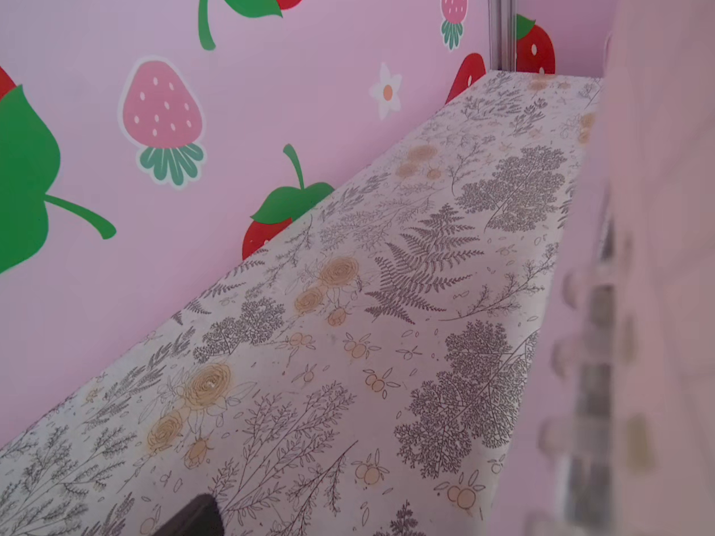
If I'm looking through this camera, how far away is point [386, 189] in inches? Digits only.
17.6

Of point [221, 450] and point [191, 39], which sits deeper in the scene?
point [191, 39]

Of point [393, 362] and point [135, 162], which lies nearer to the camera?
point [393, 362]

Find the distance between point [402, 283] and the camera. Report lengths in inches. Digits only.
13.2

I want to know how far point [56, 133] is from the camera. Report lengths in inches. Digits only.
12.8

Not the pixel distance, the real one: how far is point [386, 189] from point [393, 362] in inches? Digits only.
8.9

